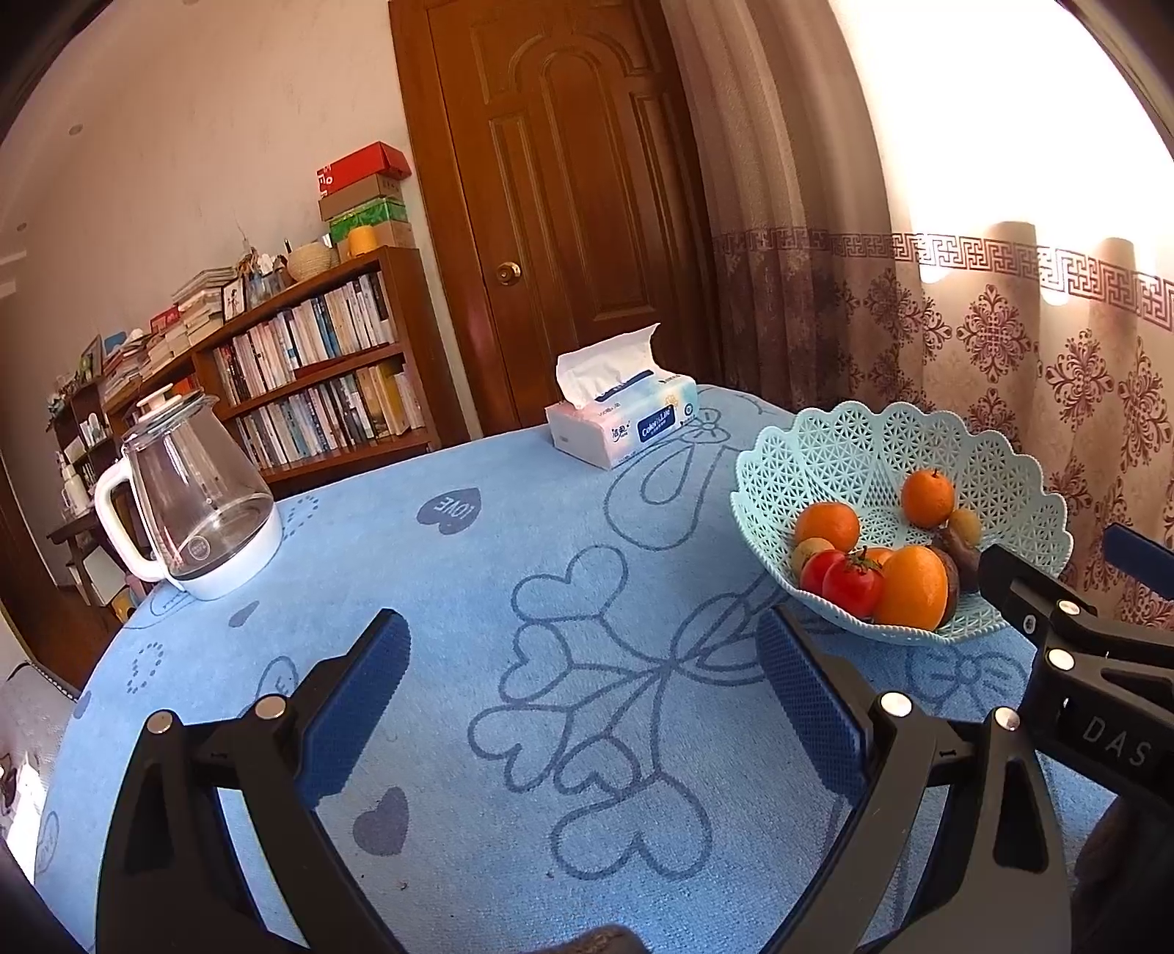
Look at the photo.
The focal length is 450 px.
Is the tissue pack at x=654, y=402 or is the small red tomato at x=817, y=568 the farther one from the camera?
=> the tissue pack
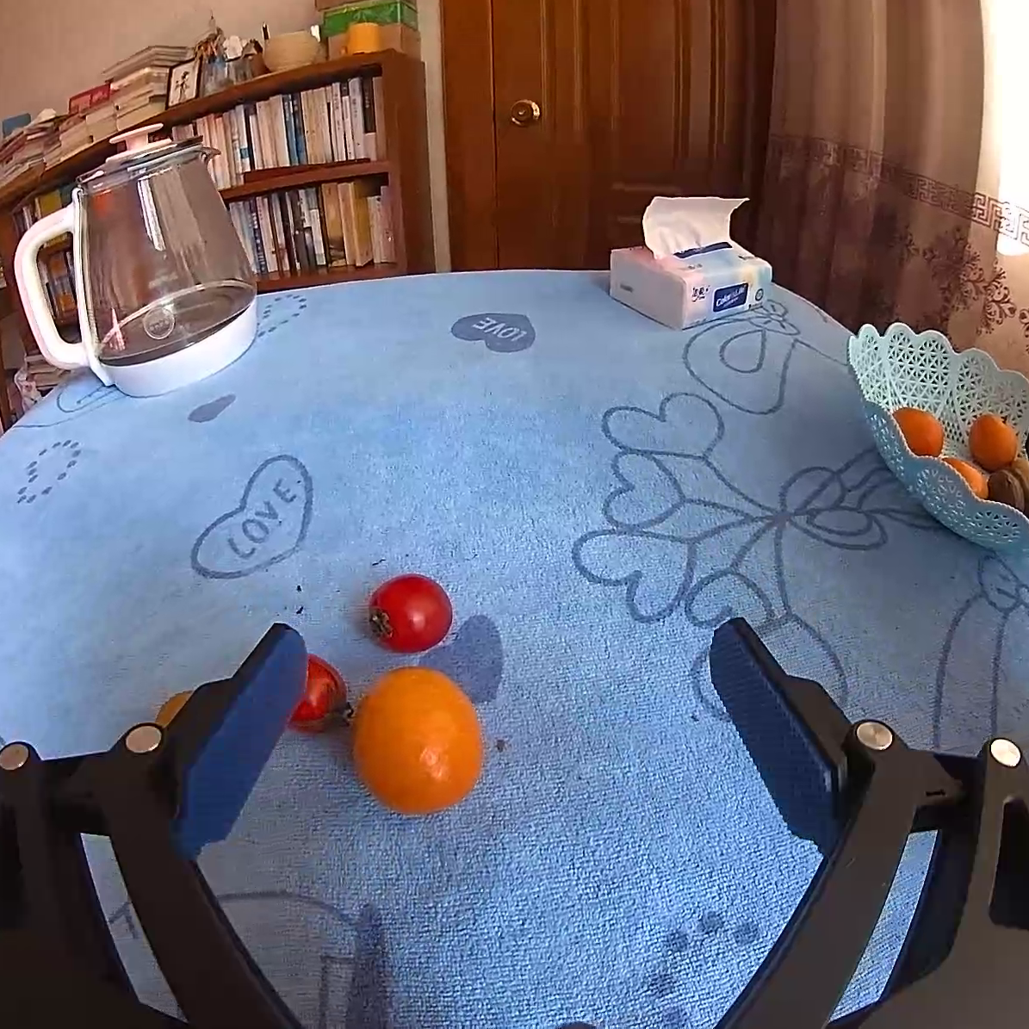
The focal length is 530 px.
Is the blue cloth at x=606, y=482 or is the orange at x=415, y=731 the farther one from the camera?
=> the blue cloth
